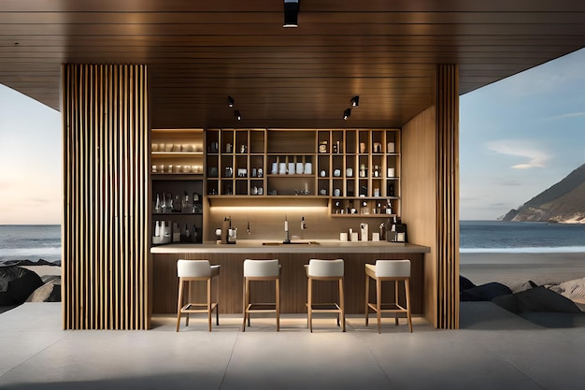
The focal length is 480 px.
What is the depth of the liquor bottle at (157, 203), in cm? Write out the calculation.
Edges: (157, 193), (157, 213)
Physical span ≈ 35.0 cm
Span in the image = 213 - 193 = 20 px
Distance from the camera = focal length × physical span / span in the image = 480 × 35.0 / 20 = 840.0 cm
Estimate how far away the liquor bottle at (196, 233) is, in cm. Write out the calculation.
Edges: (194, 224), (195, 242)
Physical span ≈ 32.5 cm
Span in the image = √((195 - 194)² + (242 - 224)²) = 18 px
Distance from the camera = focal length × physical span / span in the image = 480 × 32.5 / 18 = 866.7 cm
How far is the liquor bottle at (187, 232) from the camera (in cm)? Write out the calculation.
Edges: (187, 224), (187, 242)
Physical span ≈ 32.4 cm
Span in the image = 242 - 224 = 18 px
Distance from the camera = focal length × physical span / span in the image = 480 × 32.4 / 18 = 864.0 cm
